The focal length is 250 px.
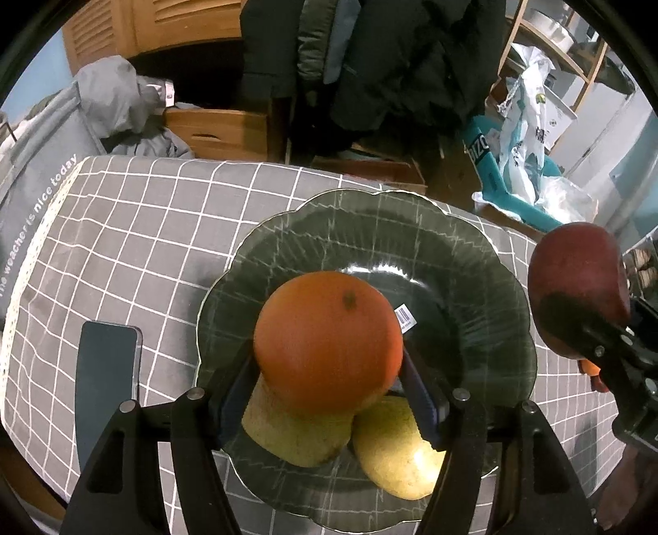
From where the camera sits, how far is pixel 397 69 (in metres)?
0.28

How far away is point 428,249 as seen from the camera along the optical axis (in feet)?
0.70

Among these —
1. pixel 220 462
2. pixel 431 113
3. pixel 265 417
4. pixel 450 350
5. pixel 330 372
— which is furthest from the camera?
pixel 431 113

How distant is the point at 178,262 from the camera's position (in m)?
0.20

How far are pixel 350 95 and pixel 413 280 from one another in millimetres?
307

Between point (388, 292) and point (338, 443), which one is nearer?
point (338, 443)

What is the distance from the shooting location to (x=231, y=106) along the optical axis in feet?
1.74

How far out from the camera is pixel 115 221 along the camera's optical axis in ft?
0.63

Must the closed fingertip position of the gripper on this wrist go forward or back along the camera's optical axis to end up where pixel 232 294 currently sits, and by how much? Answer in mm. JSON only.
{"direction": "forward", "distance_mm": 36}

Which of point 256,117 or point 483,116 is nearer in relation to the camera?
point 483,116

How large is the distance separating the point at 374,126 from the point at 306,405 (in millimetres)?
436

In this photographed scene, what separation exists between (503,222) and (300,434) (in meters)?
0.48

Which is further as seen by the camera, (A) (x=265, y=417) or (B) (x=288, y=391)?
(A) (x=265, y=417)

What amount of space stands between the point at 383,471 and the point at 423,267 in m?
0.17

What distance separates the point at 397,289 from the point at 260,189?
15.1 centimetres

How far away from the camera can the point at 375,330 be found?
86 mm

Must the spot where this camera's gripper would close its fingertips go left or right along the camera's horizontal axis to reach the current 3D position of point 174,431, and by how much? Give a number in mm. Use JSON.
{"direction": "left", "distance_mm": 42}

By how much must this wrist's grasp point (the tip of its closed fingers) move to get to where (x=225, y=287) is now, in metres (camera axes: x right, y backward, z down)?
(-0.067, -0.028, -0.028)

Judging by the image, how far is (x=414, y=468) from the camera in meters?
0.10

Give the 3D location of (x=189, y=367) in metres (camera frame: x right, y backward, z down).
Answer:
(-0.109, -0.170, 0.071)

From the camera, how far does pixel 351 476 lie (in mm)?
150

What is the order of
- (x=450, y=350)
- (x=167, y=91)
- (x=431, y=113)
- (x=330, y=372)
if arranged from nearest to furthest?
(x=330, y=372)
(x=450, y=350)
(x=431, y=113)
(x=167, y=91)

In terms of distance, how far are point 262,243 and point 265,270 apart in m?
0.02

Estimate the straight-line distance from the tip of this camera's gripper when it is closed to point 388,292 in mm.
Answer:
96

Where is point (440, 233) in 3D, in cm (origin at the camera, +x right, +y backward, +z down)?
(10.3, -21.2, -4.0)

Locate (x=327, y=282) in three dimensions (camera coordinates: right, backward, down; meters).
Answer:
(0.000, -0.096, 0.002)

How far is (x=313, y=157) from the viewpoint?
618mm
